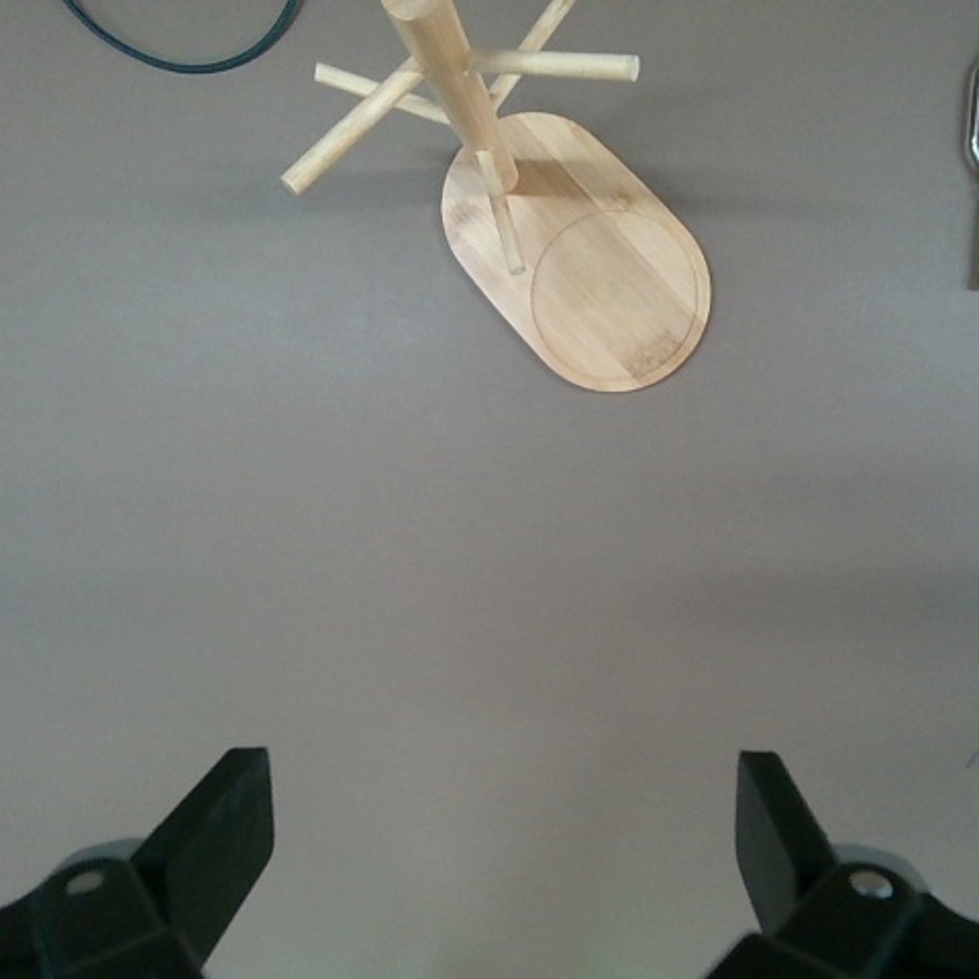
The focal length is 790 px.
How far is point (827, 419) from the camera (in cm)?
58.4
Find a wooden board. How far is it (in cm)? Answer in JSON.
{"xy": [608, 300], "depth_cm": 56.9}
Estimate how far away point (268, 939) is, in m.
0.670
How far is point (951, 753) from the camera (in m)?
0.616
